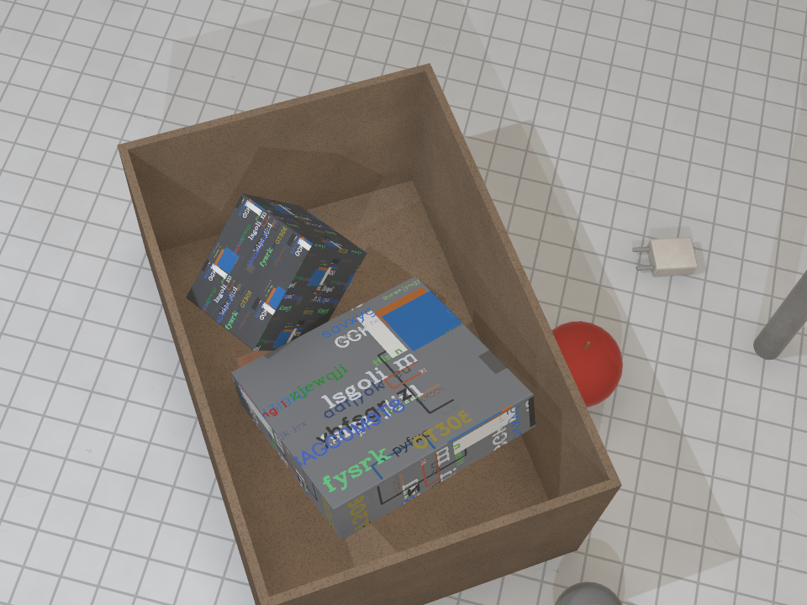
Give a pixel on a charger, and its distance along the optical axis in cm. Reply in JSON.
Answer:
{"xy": [669, 256], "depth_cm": 111.9}

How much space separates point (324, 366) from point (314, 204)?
0.818ft

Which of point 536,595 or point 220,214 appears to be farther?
point 220,214

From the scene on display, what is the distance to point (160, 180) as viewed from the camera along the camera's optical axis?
1.011 m

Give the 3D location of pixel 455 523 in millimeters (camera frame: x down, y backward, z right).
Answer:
(181, -1013, 42)

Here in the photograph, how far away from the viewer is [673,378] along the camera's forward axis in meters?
1.086

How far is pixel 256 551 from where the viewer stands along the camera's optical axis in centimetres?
99.3

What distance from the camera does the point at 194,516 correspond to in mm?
1006

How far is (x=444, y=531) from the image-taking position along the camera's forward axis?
1009 millimetres

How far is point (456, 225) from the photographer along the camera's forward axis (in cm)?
105.6

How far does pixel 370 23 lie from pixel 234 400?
16.74 inches

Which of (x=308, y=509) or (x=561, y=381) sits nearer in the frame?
(x=561, y=381)

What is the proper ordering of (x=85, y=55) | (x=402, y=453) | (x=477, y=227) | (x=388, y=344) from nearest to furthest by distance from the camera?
(x=402, y=453) < (x=388, y=344) < (x=477, y=227) < (x=85, y=55)

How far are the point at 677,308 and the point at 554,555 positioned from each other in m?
0.264

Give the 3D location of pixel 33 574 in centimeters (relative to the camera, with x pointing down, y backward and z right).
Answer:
(21.5, -97.8, -29.3)

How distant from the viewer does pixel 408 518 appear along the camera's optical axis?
1.013 meters

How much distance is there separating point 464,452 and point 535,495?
17.0cm

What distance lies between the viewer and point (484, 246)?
991 mm
